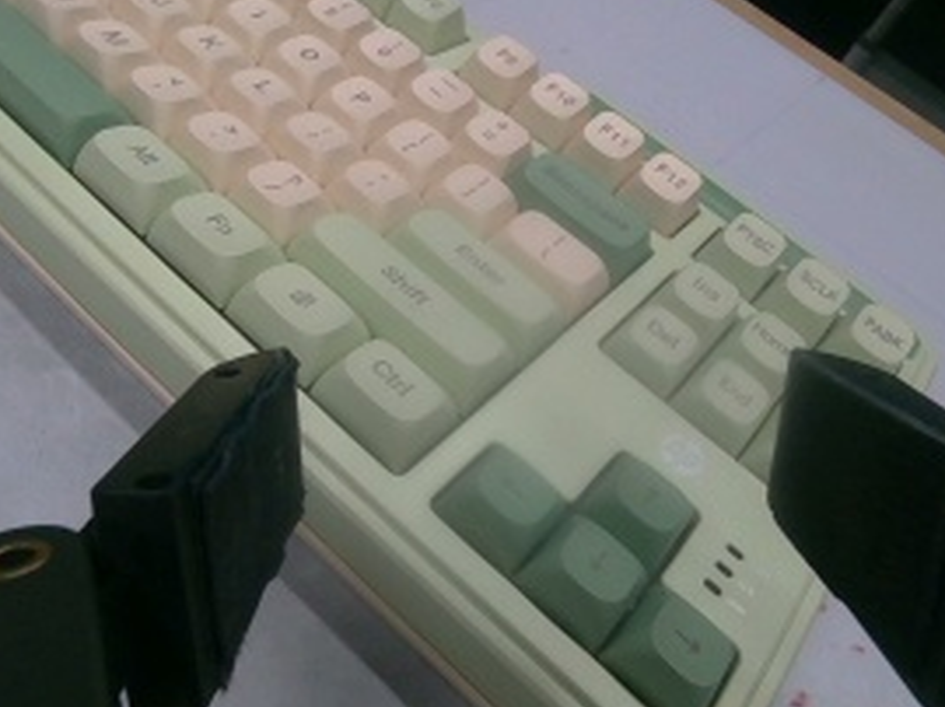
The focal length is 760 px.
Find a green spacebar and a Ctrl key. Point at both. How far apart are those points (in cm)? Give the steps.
Green spacebar: pixel (43, 89), depth: about 15.6 cm
Ctrl key: pixel (379, 393), depth: about 13.6 cm
Offset in the image plane: about 9.6 cm
Depth offset = 15.6 - 13.6 = 2.0 cm
Distance = sqrt(offset in the image plane^2 + depth offset^2) = sqrt(9.6^2 + 2.0^2) = 9.8 cm
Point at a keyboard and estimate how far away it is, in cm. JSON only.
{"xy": [295, 166], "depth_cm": 17.0}
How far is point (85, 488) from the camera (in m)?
0.137
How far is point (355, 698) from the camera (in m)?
0.131
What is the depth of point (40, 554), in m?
0.065
